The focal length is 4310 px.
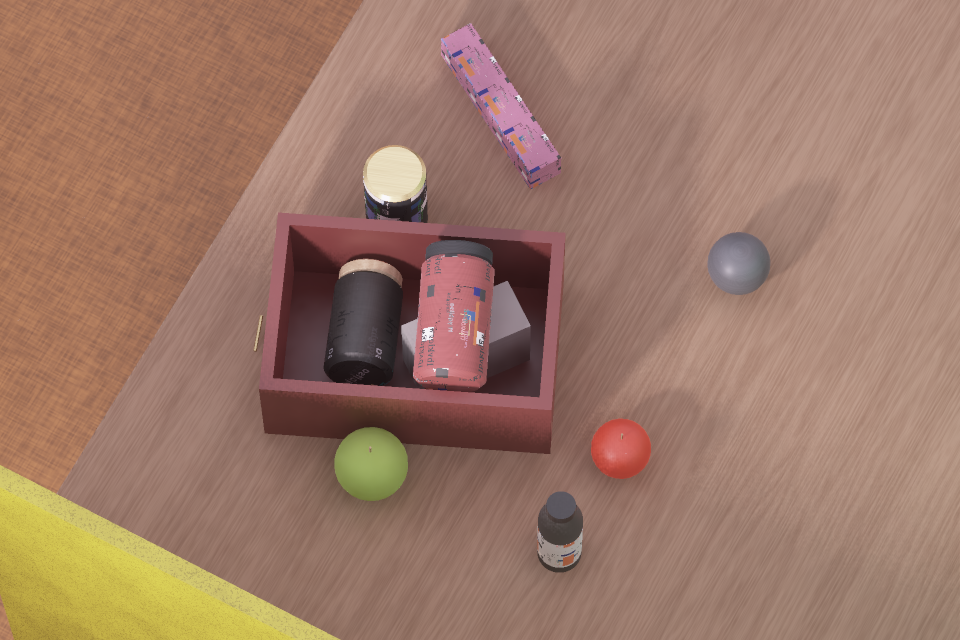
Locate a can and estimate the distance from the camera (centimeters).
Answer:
(395,185), 449.4 centimeters

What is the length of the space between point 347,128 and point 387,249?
200 millimetres

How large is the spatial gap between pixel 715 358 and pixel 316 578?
485 millimetres

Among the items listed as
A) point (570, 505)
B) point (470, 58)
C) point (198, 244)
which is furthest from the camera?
point (198, 244)

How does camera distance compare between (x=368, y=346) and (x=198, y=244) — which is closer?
(x=368, y=346)

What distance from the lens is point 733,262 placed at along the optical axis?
4.521 meters

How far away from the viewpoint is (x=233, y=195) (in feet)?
18.481

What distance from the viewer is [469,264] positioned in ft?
14.470

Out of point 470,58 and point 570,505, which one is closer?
point 570,505

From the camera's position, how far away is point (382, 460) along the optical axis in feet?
14.525

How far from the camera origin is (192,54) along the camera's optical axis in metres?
5.716

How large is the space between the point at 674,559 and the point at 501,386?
0.863 ft

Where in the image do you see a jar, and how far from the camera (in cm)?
[454, 316], 439.2 cm

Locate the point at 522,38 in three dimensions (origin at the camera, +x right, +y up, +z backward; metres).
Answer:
(0.046, 0.307, -4.700)

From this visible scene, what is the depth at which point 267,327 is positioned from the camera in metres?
4.431

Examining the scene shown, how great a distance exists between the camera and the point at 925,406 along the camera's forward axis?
4.523 m

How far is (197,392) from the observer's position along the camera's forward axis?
453.3cm

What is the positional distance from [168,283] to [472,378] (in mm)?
1262

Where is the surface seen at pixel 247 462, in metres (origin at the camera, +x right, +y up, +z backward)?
(-0.243, -0.149, -4.501)
